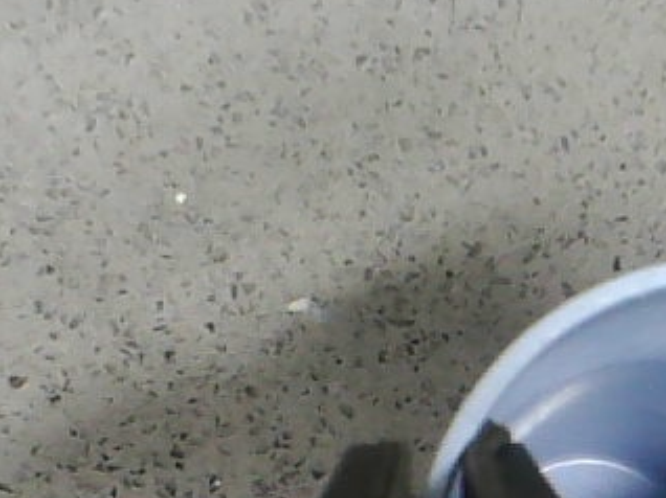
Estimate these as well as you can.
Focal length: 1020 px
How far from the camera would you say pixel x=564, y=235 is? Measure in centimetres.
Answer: That's 23.3 centimetres.
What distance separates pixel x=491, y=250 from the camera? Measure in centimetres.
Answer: I'd estimate 23.2 centimetres.
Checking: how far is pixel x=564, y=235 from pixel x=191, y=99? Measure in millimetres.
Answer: The distance is about 91 millimetres.
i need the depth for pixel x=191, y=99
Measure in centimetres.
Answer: Roughly 24.0 centimetres.
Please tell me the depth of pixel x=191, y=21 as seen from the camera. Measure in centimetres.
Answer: Around 24.5 centimetres.
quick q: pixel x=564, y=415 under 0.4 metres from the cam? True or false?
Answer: true
